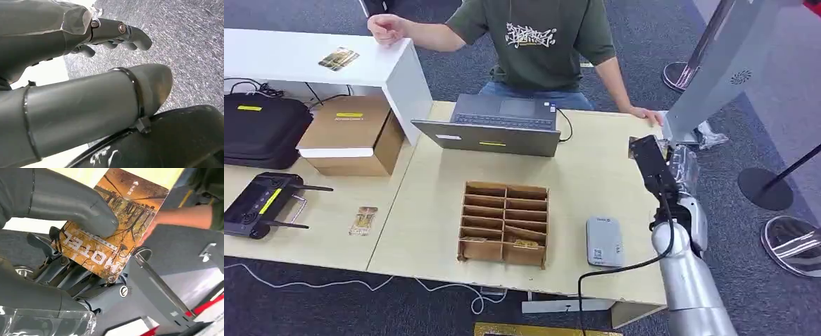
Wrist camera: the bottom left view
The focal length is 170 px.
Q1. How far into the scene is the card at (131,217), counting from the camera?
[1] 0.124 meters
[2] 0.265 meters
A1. [1] 0.124 meters

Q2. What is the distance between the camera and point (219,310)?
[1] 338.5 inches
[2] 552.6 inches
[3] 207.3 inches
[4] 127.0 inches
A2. [3] 207.3 inches

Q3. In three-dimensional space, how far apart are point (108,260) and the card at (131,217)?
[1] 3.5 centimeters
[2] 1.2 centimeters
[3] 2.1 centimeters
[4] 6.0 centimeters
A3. [1] 3.5 centimeters

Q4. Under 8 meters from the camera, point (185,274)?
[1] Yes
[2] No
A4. [1] Yes

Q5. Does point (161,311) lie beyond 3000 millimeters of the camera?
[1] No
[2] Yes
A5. [1] No

